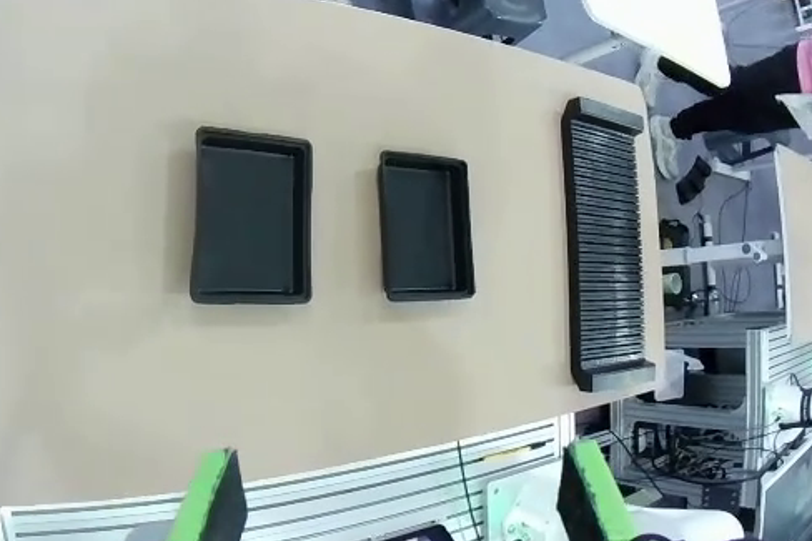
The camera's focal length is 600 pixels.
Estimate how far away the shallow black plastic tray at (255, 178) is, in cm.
68.4
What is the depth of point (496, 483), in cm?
101.2
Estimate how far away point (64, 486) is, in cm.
53.9
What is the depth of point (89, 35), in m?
0.57
